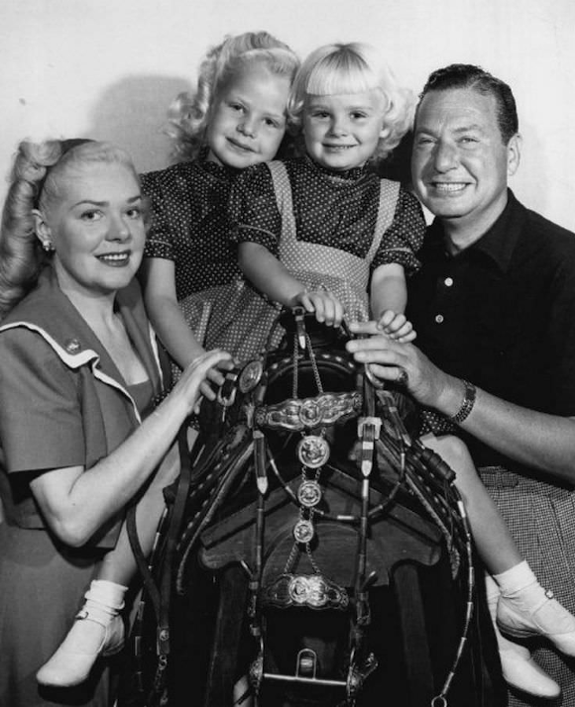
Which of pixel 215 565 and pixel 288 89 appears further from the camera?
pixel 288 89

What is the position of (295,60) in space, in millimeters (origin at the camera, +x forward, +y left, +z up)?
(2475, -21, 713)

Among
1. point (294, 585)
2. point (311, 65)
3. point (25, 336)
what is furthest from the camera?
point (311, 65)

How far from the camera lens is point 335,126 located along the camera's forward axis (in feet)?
7.64

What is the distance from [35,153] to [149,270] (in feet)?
1.30

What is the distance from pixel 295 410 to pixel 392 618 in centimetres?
41

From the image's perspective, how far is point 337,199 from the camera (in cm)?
236

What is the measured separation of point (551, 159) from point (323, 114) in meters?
0.79

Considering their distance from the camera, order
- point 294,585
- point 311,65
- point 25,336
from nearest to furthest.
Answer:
1. point 294,585
2. point 25,336
3. point 311,65

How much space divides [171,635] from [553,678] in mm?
939

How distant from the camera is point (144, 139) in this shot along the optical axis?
9.29 feet

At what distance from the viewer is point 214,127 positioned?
8.04 ft

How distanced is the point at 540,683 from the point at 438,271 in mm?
968

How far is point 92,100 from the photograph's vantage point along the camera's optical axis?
9.12 ft

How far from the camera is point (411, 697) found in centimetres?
169

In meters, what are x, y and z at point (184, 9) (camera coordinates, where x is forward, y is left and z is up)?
(2.77, 0.28, 0.94)

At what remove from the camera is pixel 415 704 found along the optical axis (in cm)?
169

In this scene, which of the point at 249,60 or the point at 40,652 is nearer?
the point at 40,652

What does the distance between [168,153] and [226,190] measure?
43 cm

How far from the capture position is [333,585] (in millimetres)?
1688

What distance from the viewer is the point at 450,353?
2.38 metres

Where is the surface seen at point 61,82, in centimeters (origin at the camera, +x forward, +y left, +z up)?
(277, 61, 74)

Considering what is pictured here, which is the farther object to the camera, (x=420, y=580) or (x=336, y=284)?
(x=336, y=284)
